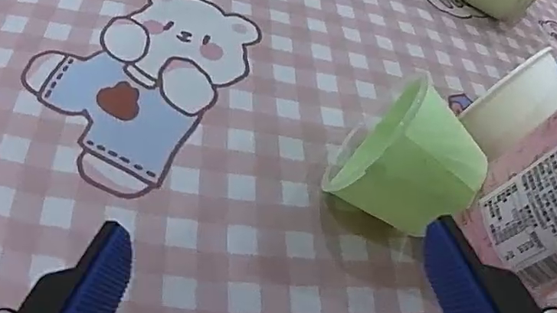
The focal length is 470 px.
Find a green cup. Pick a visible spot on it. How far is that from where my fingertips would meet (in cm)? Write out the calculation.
Where the fingertips would meet: pixel (273, 225), depth ≈ 13.1 cm
Green cup: pixel (417, 169), depth ≈ 16.8 cm
Ahead = object depth − fingertip depth = 16.8 − 13.1 = 3.7 cm
Right of the fingertips ≈ 5.3 cm
Down from the fingertips ≈ -1.0 cm
Total distance = √(ahead² + right² + down²) = √(3.7² + 5.3² + (-1.0)²) = 6.5 cm
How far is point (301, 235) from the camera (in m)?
0.189
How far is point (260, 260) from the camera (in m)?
0.175
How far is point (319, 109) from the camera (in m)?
0.241
